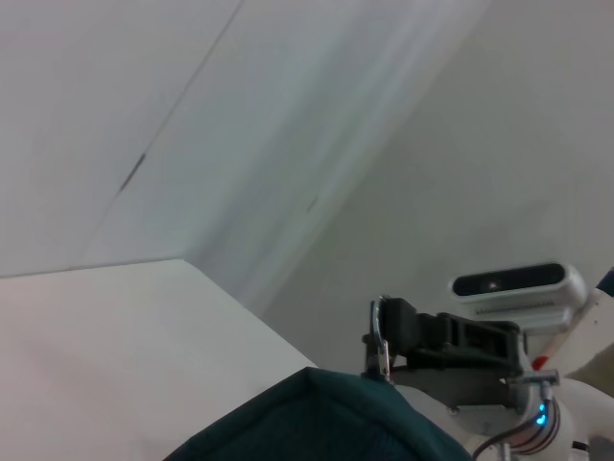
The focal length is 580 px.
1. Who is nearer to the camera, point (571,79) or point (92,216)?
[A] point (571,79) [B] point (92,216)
[B] point (92,216)
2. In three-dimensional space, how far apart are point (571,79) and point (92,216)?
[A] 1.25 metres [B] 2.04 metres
[A] 1.25 metres
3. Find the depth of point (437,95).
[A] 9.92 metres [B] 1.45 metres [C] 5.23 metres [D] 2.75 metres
[B] 1.45 metres
